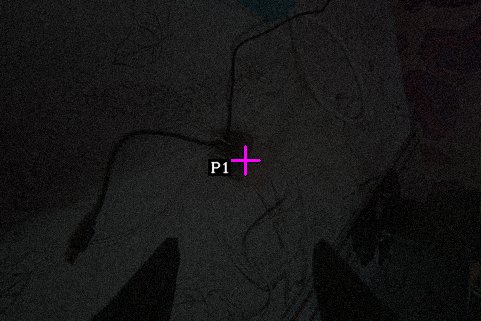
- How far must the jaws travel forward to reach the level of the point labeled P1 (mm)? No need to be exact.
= 96
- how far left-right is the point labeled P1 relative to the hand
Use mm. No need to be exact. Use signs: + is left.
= 2
